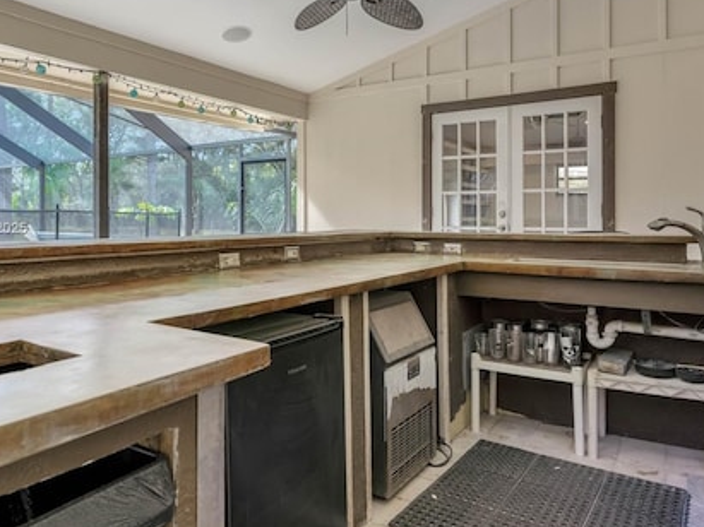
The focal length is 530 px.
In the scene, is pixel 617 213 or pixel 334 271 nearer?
pixel 334 271

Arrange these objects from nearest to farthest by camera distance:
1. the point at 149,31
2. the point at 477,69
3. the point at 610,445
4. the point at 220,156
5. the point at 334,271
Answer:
the point at 334,271, the point at 610,445, the point at 149,31, the point at 477,69, the point at 220,156

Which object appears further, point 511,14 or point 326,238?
point 511,14

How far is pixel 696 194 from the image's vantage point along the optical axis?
4.26 meters

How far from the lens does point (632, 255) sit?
9.40 ft

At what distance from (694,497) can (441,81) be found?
4.25 m

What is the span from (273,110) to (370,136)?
1140mm

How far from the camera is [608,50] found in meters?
4.53

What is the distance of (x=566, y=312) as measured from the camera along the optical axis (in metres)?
3.17

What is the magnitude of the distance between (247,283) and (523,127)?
3846 millimetres

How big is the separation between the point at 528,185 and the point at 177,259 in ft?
12.2

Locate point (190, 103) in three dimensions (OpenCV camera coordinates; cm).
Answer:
(-163, -163, 530)

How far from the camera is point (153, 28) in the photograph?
168 inches

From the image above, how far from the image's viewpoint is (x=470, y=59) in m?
5.24

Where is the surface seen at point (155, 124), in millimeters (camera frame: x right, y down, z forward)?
(-2356, -1678, 6277)

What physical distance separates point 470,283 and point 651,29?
316 cm

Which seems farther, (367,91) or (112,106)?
(367,91)

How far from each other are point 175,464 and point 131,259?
1283mm

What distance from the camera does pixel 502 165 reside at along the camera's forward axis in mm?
5146

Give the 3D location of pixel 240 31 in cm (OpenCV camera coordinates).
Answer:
(-98, -205, 457)

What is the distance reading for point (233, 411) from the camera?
1407mm

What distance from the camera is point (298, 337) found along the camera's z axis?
1.64m

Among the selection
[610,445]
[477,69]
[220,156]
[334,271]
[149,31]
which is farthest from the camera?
[220,156]
